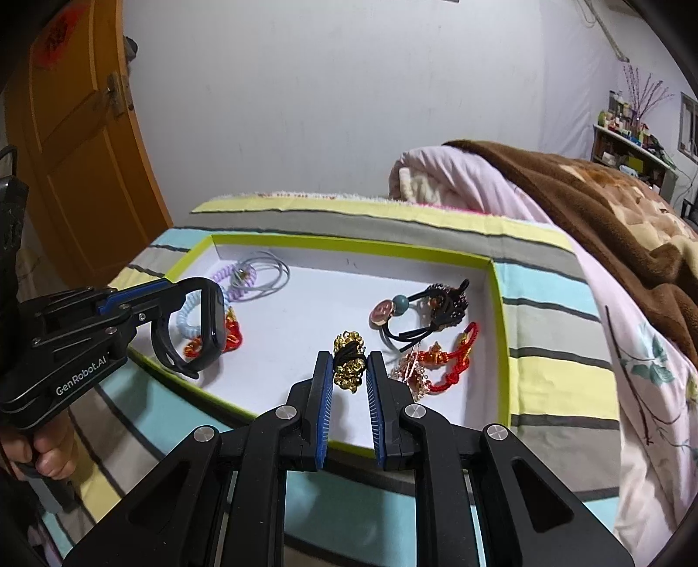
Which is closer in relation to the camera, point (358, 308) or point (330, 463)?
point (330, 463)

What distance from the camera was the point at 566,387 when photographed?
12.7 cm

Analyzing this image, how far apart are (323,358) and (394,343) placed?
0.264 ft

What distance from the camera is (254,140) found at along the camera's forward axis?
0.99 meters

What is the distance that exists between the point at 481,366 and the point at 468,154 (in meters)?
0.50

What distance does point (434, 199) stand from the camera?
0.49 meters

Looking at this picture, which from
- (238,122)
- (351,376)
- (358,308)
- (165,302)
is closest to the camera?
(351,376)

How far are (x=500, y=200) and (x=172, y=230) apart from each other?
1.767 ft

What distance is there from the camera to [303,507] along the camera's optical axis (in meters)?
0.11

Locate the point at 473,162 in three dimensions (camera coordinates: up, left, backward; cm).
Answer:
(25.4, -24.8, -44.0)

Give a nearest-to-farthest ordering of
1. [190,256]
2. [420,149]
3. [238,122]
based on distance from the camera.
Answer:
1. [190,256]
2. [420,149]
3. [238,122]

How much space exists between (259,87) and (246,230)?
0.95 metres

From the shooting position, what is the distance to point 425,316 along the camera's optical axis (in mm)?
192

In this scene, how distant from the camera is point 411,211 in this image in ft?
1.00

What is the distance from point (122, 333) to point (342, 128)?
1189 mm

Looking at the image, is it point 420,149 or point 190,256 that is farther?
point 420,149

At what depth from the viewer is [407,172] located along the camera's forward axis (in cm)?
56.5

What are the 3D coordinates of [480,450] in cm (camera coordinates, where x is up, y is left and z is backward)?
(-4.5, -3.8, -6.0)

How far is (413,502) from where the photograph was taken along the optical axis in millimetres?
103

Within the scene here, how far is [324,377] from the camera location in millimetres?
96

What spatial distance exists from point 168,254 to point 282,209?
0.568 feet

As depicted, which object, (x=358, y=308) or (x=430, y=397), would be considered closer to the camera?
(x=430, y=397)

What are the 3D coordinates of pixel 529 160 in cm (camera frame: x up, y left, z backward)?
(28.7, -39.5, -43.1)
